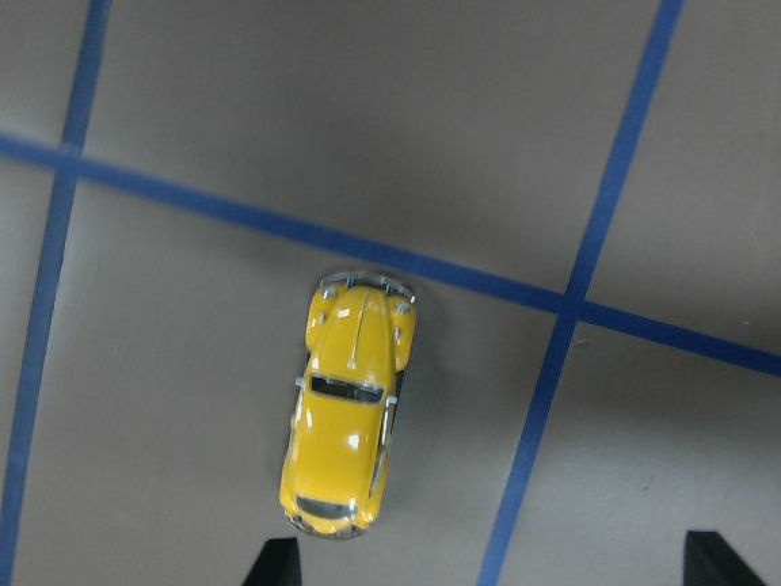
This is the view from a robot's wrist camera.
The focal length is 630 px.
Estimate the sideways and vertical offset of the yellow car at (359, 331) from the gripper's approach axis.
left by 46 millimetres and up by 44 millimetres
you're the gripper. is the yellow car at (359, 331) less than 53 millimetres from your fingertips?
no
